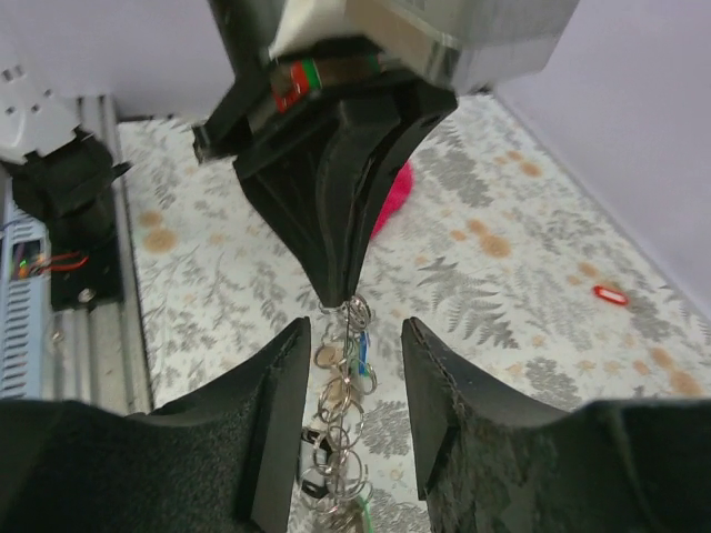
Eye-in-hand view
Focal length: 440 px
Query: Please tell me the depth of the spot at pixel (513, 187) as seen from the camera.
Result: From where the picture was taken, the spot at pixel (513, 187) is about 0.72 metres away.
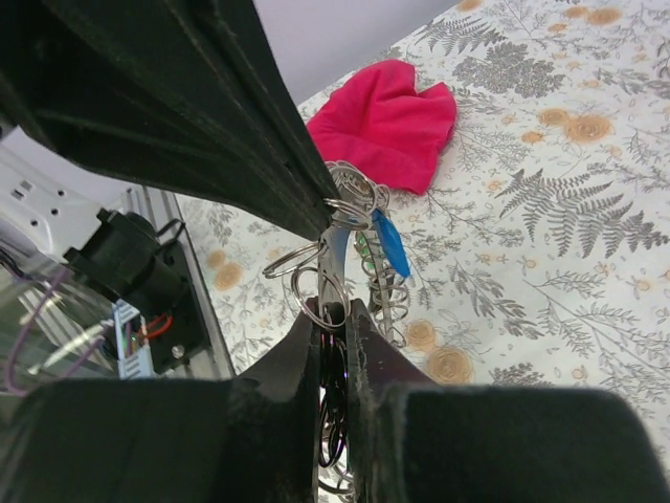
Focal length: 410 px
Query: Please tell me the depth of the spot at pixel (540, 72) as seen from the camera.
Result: From where the picture was taken, the spot at pixel (540, 72) is about 0.53 metres away.
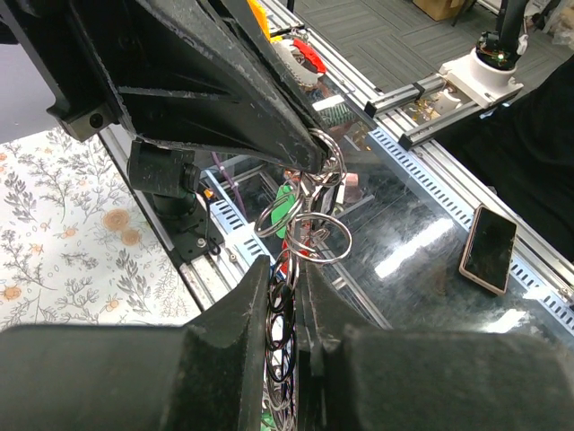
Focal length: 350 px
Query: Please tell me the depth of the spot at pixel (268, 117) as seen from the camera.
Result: From where the picture was taken, the spot at pixel (268, 117) is about 0.12 metres away.
